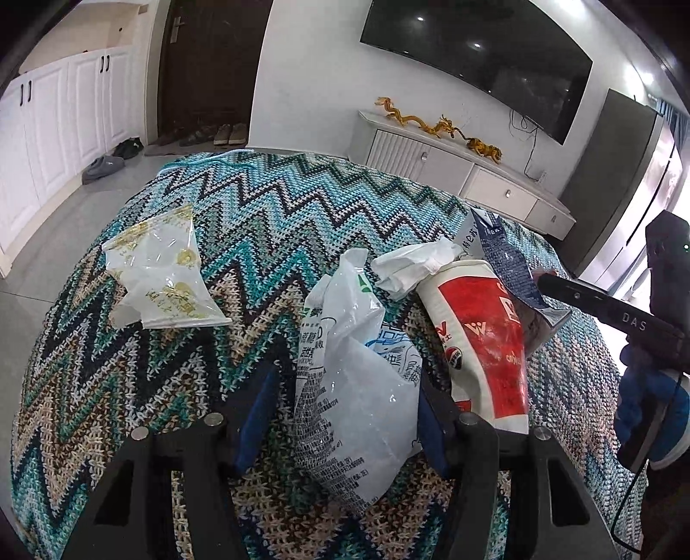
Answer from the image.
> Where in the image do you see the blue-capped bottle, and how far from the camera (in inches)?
No blue-capped bottle in view, so I can't say.
> the depth at the spot at pixel 484,295 in inches? Roughly is fine.
6 inches
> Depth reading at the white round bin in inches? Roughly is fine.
I can't tell, because I don't see any white round bin.
> which one closer to camera, the spot at pixel 465,137 or the flattened red-and-white paper cup?
The flattened red-and-white paper cup
> Give a pixel on the crumpled tissue, and its distance along the optical axis in inches.
414,262, 6 inches
